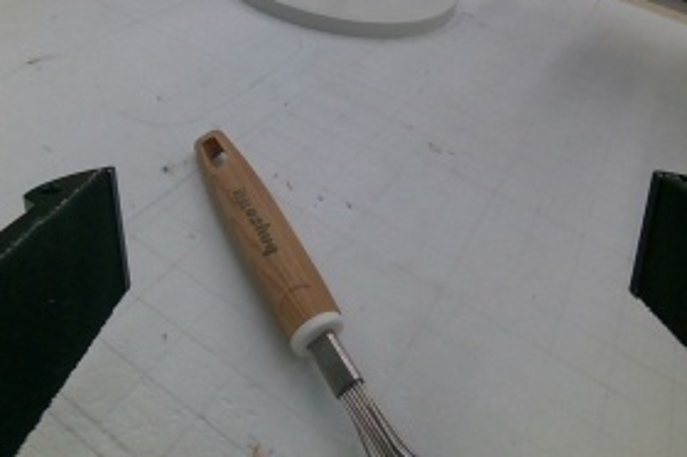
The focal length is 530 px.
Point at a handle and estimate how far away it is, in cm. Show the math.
Location: (293, 288)
Opposite edges: (240, 253), (287, 226)
Span in the image = √((287 − 240)² + (253 − 226)²) = 54 px
True span ≈ 2.1 cm
Distance = focal length × true span ÷ span in the image = 530 × 2.1 ÷ 54 = 20.6 cm
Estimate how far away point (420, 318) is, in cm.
21.5
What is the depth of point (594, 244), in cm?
26.5
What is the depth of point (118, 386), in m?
0.175
